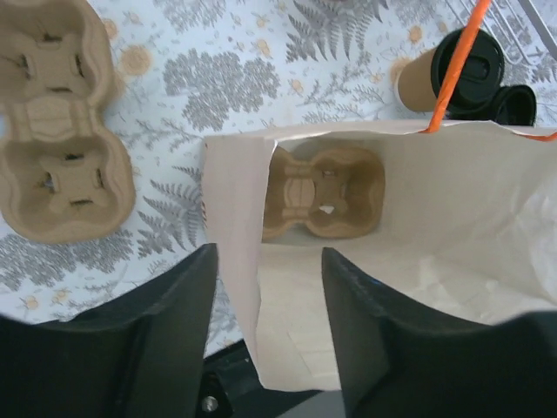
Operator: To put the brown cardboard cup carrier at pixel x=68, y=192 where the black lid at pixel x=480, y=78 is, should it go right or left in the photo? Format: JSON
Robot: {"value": "right"}
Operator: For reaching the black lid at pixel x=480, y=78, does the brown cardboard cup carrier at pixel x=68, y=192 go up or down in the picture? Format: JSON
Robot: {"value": "up"}
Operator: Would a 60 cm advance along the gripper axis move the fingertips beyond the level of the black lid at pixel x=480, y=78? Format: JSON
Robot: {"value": true}
